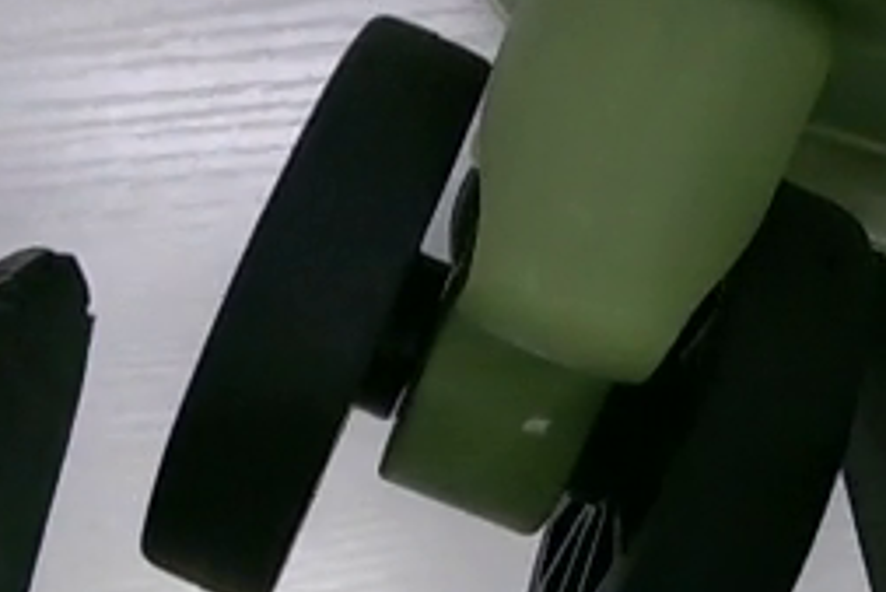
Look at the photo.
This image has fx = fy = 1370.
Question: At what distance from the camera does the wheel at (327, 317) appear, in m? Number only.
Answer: 0.112

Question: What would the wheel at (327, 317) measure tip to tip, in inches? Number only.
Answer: 2.1

